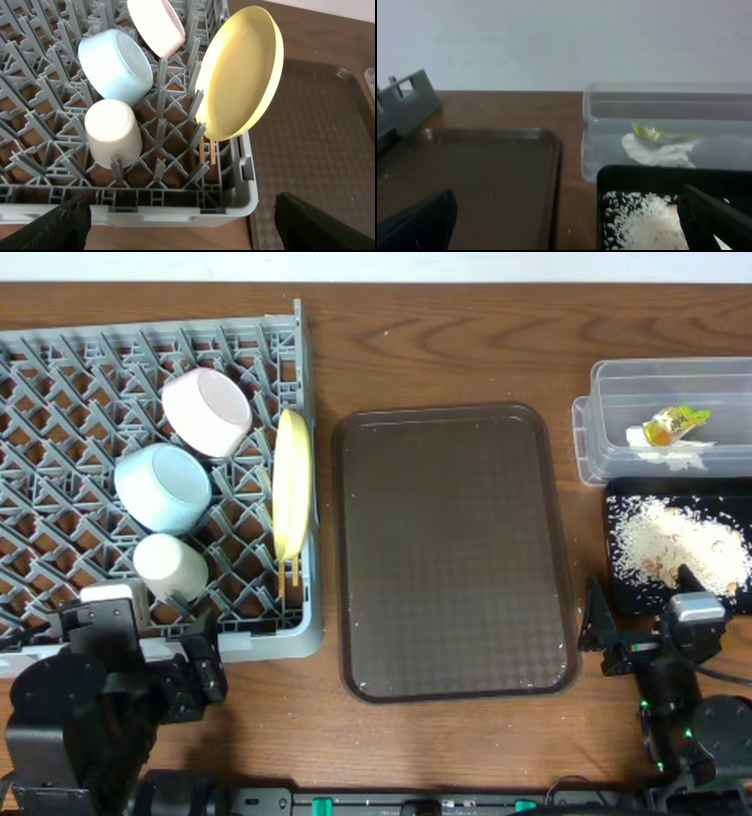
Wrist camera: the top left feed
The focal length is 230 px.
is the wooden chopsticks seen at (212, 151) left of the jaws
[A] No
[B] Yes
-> [A]
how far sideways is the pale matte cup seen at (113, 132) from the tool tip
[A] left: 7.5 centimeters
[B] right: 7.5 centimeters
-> [A]
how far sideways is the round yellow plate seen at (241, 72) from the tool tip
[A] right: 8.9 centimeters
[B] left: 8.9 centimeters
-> [A]
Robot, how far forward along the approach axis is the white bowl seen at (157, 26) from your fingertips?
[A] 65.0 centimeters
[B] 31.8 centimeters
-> [B]
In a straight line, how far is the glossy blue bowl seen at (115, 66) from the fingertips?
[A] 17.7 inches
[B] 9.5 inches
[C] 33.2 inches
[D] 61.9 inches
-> [B]
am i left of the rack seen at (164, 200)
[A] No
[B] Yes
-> [A]
